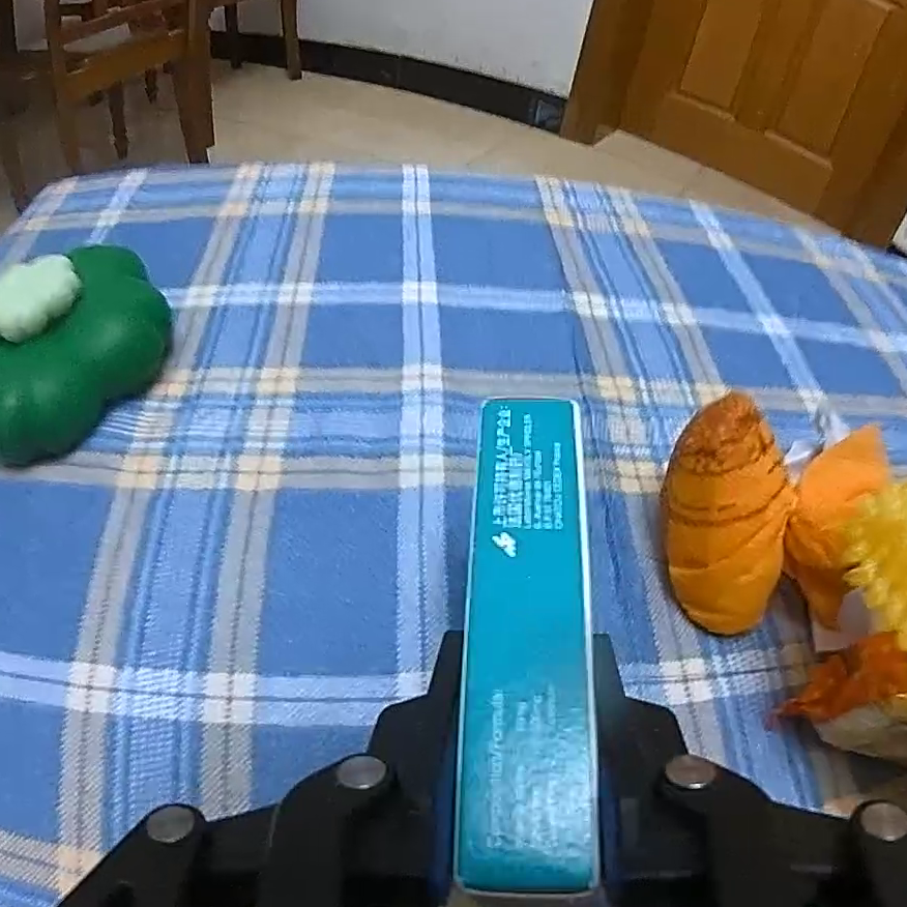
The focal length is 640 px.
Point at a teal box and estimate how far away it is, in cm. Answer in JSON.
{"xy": [528, 772], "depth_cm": 7.9}
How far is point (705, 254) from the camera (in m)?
0.286
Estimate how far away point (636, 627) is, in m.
0.163
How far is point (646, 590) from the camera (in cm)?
17.0
